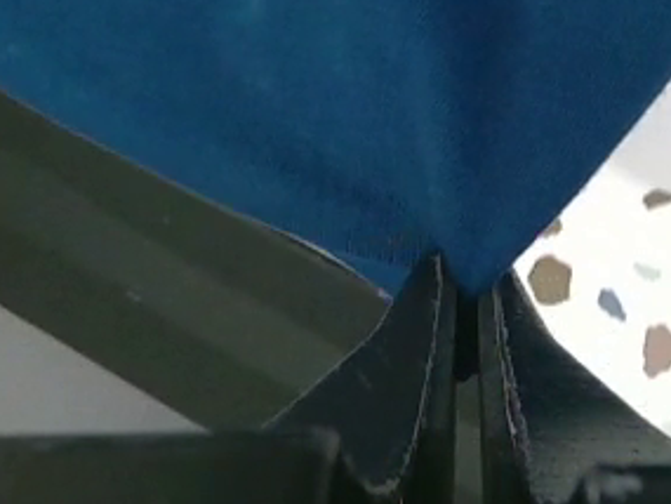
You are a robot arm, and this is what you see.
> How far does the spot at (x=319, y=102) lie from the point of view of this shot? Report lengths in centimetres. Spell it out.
fifteen centimetres
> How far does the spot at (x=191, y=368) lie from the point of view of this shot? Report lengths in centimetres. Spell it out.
thirty-nine centimetres
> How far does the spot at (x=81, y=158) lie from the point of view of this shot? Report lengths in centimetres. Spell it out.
thirty-six centimetres
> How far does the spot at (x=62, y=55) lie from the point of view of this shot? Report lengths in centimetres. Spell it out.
sixteen centimetres
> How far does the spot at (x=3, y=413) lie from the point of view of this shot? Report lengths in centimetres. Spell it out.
forty-seven centimetres
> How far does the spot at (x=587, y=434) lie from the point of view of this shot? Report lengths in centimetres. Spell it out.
eight centimetres
